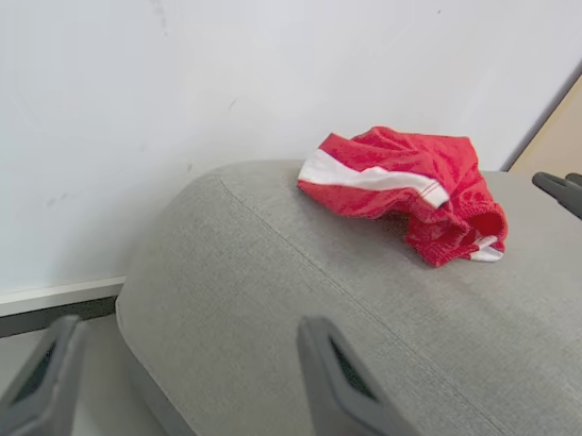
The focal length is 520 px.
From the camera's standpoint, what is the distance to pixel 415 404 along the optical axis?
0.407 meters

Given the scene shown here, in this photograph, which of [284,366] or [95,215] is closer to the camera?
[284,366]

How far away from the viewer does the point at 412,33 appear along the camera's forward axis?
0.908 metres

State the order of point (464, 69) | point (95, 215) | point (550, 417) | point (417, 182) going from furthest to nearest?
point (464, 69)
point (95, 215)
point (417, 182)
point (550, 417)

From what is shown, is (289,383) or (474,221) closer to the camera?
(289,383)

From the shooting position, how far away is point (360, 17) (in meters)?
0.788

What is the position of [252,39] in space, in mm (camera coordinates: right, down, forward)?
(-48, -210, 655)

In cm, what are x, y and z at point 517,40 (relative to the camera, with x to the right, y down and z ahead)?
(45.0, -35.4, 122.1)

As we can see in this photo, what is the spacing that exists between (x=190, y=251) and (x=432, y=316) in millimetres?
232

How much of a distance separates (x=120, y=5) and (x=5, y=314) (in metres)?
0.375

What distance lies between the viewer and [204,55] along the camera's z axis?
1.998 ft

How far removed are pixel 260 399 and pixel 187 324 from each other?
0.105 metres

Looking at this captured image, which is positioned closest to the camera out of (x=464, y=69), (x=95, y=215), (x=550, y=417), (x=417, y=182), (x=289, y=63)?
(x=550, y=417)

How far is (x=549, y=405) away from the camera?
425 mm

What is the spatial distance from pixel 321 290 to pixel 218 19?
1.063 ft

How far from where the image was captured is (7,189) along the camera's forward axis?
49.8cm

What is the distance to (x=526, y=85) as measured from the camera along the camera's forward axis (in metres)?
1.426

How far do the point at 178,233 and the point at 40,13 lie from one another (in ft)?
0.784

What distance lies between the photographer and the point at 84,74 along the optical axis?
503mm

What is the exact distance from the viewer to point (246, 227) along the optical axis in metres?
0.525

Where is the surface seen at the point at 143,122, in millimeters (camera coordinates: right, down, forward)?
(-167, -109, 591)

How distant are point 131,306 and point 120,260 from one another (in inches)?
6.33

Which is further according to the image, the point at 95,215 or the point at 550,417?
the point at 95,215
